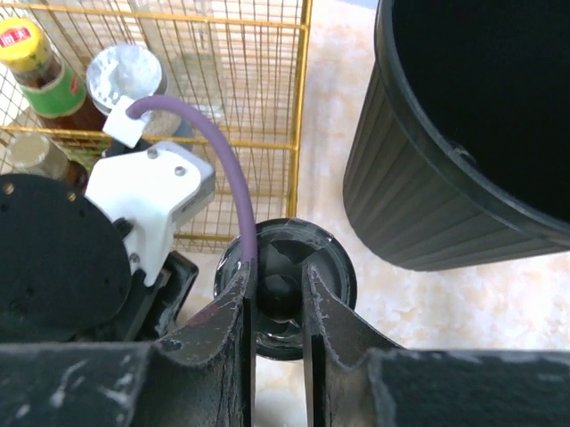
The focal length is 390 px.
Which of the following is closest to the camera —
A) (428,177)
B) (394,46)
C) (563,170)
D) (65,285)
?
(65,285)

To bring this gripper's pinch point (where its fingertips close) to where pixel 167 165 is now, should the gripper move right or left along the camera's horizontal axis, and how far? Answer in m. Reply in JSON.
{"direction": "left", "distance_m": 0.061}

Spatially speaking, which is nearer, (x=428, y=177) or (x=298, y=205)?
(x=428, y=177)

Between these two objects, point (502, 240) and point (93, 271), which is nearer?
point (93, 271)

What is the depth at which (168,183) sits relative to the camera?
199mm

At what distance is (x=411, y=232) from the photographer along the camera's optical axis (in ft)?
1.006

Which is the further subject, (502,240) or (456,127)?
(456,127)

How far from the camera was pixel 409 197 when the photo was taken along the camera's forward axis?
264 millimetres

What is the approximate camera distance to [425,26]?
12.05 inches

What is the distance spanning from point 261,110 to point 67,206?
0.380m

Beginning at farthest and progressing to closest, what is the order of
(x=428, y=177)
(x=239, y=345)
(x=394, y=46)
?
(x=428, y=177) > (x=394, y=46) > (x=239, y=345)

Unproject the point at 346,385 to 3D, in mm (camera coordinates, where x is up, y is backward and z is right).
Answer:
(-14, -32, 5)

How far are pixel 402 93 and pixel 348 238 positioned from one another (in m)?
0.270

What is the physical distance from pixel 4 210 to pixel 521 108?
1.438ft

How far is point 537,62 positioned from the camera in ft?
1.130

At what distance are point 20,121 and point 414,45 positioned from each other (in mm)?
392

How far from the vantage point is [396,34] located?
0.260 m

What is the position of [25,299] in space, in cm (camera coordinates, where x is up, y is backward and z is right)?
(-2.5, -11.4, -7.7)

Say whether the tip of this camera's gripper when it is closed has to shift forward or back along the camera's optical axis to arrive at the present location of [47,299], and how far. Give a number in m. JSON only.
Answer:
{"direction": "back", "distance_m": 0.029}

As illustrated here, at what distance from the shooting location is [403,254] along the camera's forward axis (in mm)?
373

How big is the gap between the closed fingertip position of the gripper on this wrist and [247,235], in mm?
22

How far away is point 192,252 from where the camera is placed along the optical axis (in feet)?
1.436

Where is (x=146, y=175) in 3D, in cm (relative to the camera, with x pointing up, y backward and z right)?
(1.9, -19.9, -7.1)

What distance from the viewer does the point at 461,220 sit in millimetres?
230

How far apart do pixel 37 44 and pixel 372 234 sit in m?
0.315

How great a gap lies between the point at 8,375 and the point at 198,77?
0.362 m

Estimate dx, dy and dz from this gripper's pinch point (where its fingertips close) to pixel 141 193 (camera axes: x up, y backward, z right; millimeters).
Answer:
(31, -44, -71)
